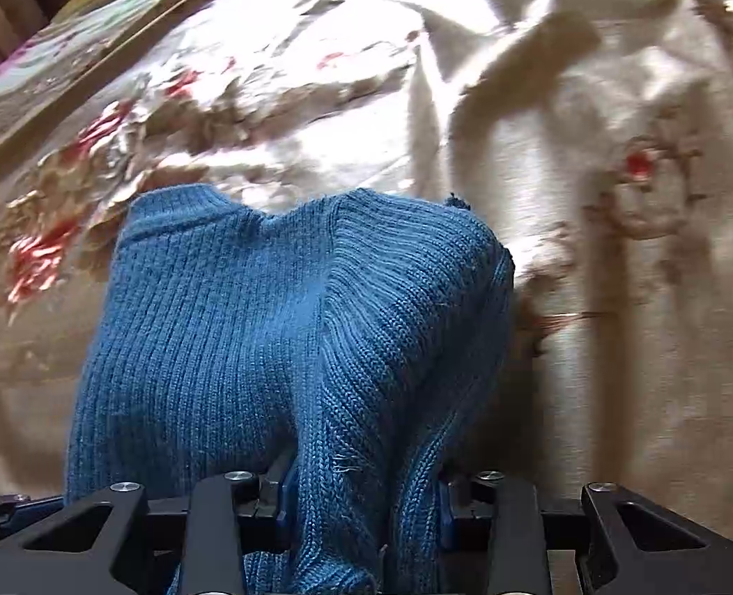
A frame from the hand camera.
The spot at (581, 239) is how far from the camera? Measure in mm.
187 mm
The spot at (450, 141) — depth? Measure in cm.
23 cm
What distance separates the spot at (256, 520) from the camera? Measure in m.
0.09 m
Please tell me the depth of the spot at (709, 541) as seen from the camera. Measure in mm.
61 mm
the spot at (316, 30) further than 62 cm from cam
no
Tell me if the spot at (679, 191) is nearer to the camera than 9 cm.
no
